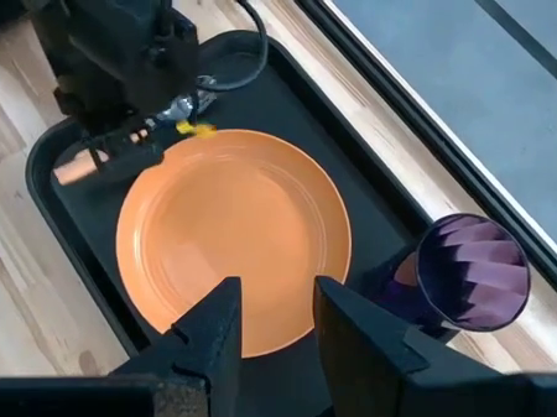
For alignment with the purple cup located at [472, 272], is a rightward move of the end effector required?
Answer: yep
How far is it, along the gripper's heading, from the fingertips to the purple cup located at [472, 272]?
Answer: about 209 millimeters
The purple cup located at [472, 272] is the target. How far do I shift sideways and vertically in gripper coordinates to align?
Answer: right by 183 millimeters; down by 103 millimeters
